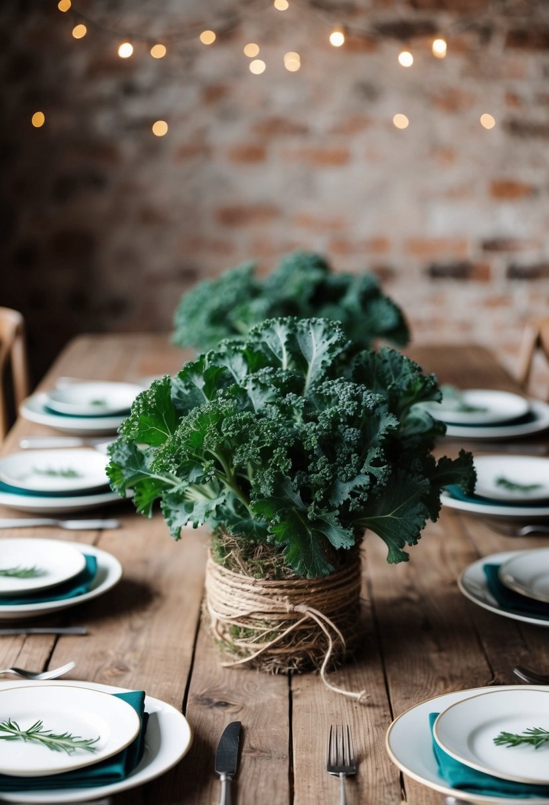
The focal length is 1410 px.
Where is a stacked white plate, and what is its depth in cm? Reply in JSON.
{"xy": [82, 406], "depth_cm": 266.2}
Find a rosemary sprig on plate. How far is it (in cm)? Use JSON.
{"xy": [516, 485], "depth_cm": 234.1}
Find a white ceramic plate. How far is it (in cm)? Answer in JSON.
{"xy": [479, 407], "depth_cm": 273.9}
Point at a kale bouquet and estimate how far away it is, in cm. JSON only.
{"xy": [288, 478], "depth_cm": 175.1}
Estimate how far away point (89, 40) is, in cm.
396.1
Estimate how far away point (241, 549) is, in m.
1.829
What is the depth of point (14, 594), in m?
1.932
